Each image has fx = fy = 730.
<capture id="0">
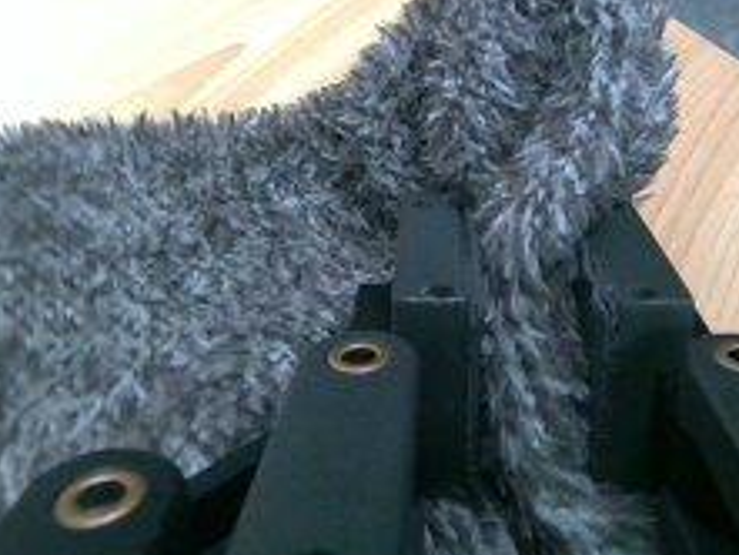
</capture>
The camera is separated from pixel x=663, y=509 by 7.4 cm.
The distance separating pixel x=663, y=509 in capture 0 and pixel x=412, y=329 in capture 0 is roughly 3.4 cm.
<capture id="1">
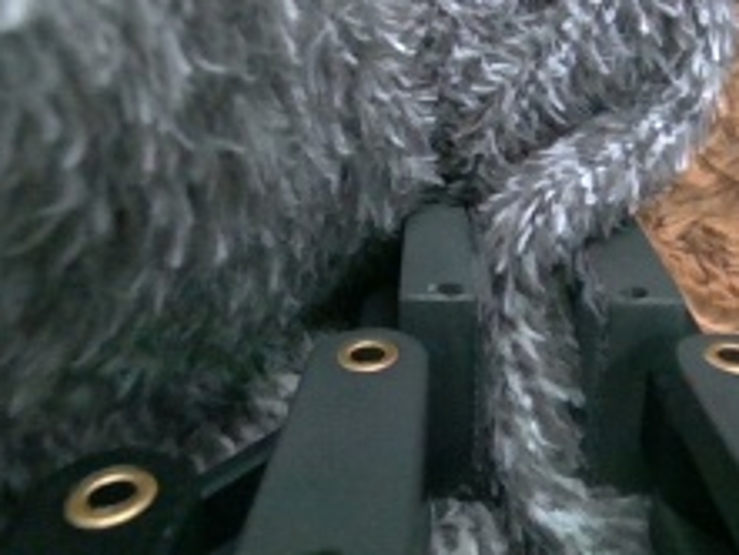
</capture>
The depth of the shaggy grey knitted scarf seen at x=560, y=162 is 9.6 cm.
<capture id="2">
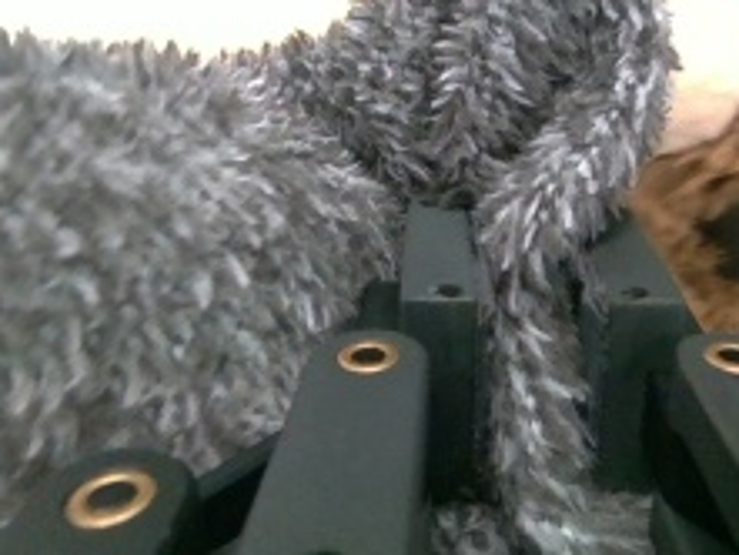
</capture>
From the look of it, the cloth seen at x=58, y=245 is 10.1 cm from the camera.
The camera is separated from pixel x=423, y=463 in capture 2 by 6.5 cm.
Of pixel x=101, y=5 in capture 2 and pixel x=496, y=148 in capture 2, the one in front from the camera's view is pixel x=496, y=148 in capture 2.
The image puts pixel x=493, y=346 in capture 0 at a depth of 9.1 cm.
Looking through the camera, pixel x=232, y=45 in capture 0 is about 27.2 cm away.
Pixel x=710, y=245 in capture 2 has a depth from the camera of 15.2 cm.
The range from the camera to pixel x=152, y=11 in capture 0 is 27.7 cm.
